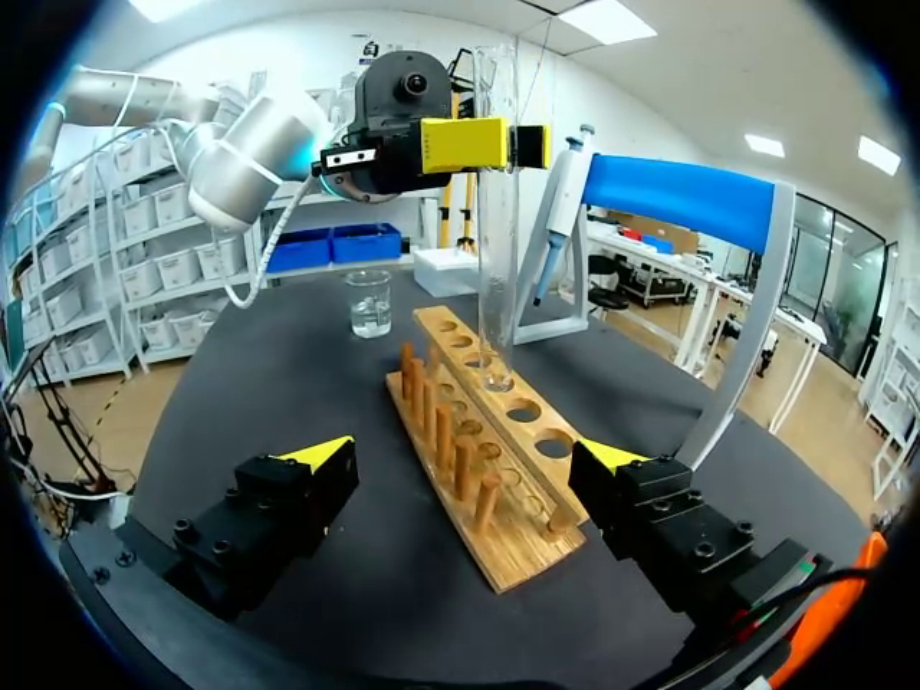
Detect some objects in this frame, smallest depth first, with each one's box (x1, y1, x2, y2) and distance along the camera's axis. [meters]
1. wooden test tube rack: [387, 338, 585, 592]; 0.173 m
2. glass beaker: [345, 270, 391, 339]; 0.389 m
3. white storage bin: [196, 236, 244, 280]; 1.364 m
4. blue plastic bin: [267, 229, 331, 275]; 1.485 m
5. blue plastic bin: [331, 223, 402, 263]; 1.621 m
6. white table: [588, 220, 713, 371]; 1.941 m
7. cardboard box: [608, 211, 699, 254]; 2.600 m

